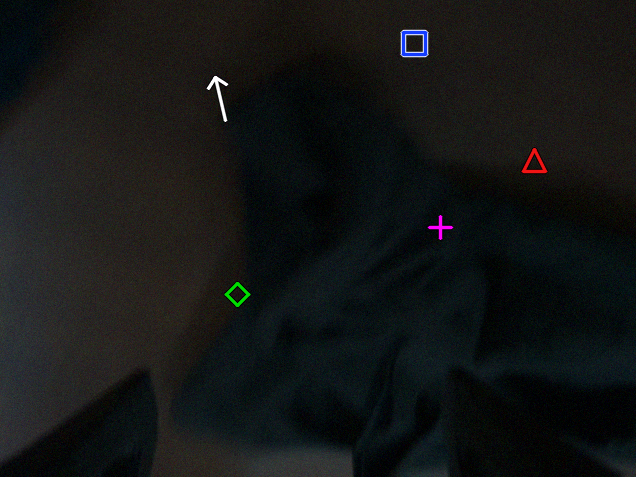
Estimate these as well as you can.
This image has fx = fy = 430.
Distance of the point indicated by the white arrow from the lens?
0.162 m
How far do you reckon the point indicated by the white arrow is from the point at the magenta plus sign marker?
0.107 m
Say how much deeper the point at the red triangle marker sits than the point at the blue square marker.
0.031 m
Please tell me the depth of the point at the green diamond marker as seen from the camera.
0.203 m
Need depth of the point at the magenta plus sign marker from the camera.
0.177 m
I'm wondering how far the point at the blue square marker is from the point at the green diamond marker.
0.133 m
